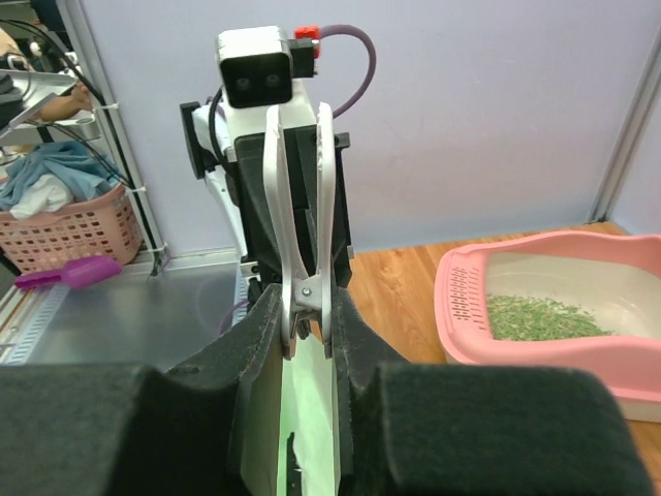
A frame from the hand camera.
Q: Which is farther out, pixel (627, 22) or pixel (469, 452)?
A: Pixel (627, 22).
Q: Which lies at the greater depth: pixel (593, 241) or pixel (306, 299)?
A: Pixel (593, 241).
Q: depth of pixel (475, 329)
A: ~54.5cm.
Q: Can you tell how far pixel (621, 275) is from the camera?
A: ~65.8cm.
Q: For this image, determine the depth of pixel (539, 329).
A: ~64.5cm.
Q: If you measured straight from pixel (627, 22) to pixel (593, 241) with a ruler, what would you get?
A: ~42.6cm.
